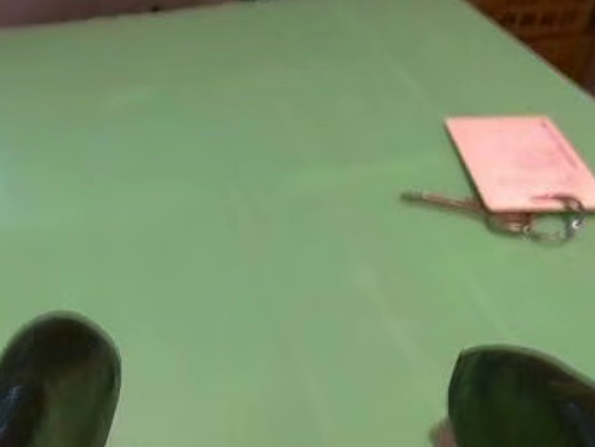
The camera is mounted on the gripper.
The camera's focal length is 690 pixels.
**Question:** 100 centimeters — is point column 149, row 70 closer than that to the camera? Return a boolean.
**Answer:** true

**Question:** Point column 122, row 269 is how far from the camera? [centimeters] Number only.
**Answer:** 28.2

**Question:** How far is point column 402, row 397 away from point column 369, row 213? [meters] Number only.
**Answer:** 0.107

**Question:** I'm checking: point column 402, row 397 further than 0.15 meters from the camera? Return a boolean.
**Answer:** true

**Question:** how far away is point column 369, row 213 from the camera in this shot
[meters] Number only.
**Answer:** 0.323

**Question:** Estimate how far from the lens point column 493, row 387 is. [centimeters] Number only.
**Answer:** 9.4

